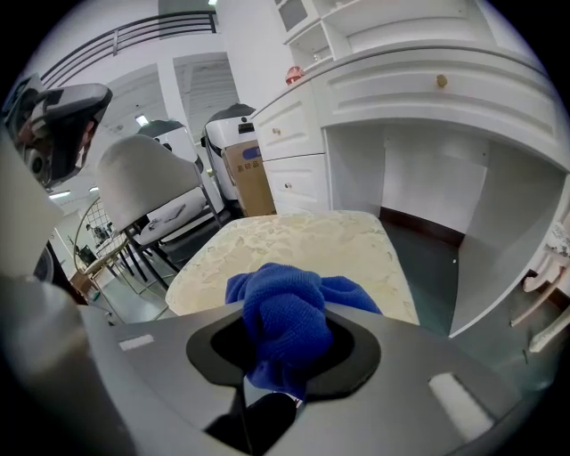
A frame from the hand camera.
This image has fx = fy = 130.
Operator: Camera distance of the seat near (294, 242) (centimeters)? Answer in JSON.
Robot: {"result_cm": 19}
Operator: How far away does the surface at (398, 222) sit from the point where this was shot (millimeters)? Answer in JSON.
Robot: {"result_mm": 765}
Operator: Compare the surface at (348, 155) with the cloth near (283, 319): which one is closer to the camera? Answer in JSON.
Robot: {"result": "cloth near (283, 319)"}
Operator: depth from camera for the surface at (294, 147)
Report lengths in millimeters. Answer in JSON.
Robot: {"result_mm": 435}
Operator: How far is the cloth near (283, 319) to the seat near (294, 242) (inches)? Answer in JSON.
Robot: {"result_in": 5}
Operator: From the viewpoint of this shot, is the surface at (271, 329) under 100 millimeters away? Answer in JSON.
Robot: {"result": true}
